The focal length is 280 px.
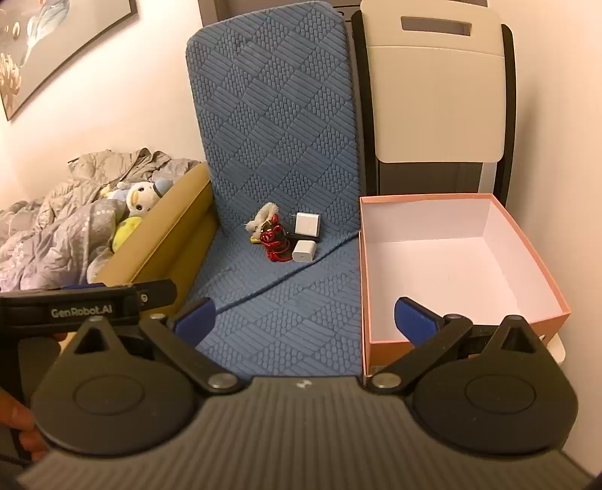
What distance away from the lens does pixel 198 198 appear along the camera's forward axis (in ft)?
1.916

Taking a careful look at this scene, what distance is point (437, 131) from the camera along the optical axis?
0.471m

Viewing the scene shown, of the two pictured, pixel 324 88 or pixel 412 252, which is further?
pixel 412 252

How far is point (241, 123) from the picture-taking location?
0.552 metres

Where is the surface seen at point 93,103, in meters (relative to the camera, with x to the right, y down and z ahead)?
(-0.972, -0.591, 0.881)

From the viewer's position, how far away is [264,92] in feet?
1.667

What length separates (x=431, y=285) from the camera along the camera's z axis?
477mm

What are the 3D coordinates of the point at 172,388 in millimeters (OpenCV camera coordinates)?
(-29, 34, 48)

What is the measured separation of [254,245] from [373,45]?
1.677 ft

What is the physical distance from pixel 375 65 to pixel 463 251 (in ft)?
1.390

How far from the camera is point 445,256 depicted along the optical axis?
1.741 ft

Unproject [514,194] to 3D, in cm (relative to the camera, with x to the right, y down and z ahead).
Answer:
(59.4, -10.8, 60.9)

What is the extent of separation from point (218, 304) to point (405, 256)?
39.8 centimetres

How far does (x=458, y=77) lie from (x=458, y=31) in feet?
0.317

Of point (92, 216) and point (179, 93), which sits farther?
point (179, 93)

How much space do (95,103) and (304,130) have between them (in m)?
1.085

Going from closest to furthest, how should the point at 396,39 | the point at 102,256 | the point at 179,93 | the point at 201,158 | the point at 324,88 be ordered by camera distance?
the point at 396,39 < the point at 324,88 < the point at 102,256 < the point at 179,93 < the point at 201,158

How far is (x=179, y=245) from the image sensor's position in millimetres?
524

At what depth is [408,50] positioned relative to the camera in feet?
1.304

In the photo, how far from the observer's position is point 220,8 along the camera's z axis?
2.148 feet

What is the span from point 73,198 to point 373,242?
1.087 meters

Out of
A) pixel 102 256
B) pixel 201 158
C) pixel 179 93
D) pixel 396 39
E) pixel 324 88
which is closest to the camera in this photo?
pixel 396 39

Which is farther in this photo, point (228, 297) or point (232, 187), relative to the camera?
point (232, 187)
